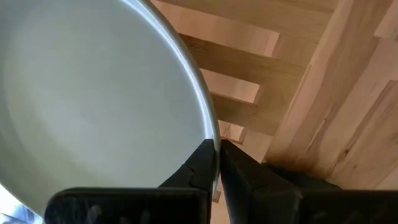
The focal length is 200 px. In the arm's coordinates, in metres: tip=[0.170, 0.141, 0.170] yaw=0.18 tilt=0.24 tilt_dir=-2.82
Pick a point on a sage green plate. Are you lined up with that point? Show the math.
Sage green plate: pixel (93, 93)
Going straight down, the gripper lands at: (220, 145)
Error right in the image ≈ -0.082 m
Error up in the image ≈ 0.024 m
Image right, in the arm's axes = (cos(yaw), sin(yaw)) = (cos(0.18), sin(0.18)) = (0.984, 0.179)
Image up, in the arm's axes = (-sin(yaw), cos(yaw)) = (-0.179, 0.984)
Move = error right × image right + error up × image up = -0.082 × (0.984, 0.179) + 0.024 × (-0.179, 0.984) = (-0.085, 0.009) m
New position = tip + move = (0.170, 0.141) + (-0.085, 0.009) = (0.085, 0.150) m
Length of the move = √((-0.085)² + 0.009²) = 0.085 m
Lined up (within 0.02 m)? 0.085 ≥ 0.02, so no
